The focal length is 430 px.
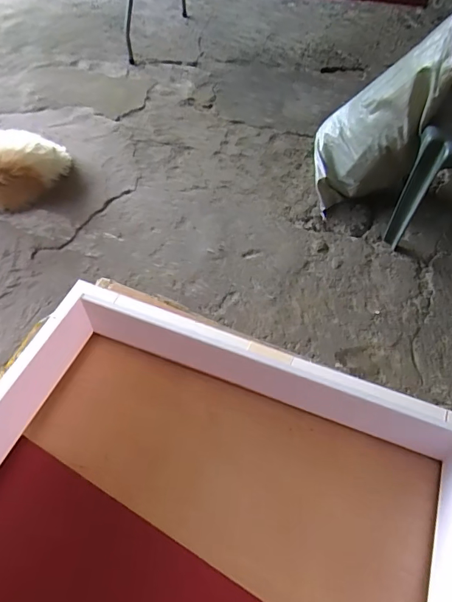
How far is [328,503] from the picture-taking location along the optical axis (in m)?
0.32

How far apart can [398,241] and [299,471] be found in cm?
126.7

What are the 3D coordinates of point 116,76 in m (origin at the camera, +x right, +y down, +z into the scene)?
(-0.553, -1.137, 2.238)

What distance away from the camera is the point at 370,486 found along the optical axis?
1.062 ft

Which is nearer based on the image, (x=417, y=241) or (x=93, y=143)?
(x=417, y=241)

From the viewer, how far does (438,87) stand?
111.8 centimetres

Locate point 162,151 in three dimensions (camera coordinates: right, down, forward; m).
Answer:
(-0.262, -0.623, 1.829)

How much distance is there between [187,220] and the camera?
1.56 m

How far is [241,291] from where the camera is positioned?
1366 millimetres

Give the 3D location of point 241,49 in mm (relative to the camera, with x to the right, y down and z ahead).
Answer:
(81, -1287, 2236)

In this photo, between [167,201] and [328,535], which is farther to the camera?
[167,201]

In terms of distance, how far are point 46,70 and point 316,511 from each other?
96.11 inches

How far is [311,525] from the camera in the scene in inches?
12.20

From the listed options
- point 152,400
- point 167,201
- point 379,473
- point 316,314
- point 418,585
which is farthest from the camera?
point 167,201

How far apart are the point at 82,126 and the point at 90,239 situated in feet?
2.11

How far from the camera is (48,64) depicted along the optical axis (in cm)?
218.7

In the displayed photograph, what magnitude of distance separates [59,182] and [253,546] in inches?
66.44

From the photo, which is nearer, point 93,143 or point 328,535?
point 328,535

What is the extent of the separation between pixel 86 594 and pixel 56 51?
2.47 m

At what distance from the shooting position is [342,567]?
0.966 ft

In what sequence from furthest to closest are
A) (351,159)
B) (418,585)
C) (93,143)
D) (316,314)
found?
(93,143) → (351,159) → (316,314) → (418,585)

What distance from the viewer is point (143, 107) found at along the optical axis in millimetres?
1973

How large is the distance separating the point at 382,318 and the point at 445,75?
0.67m
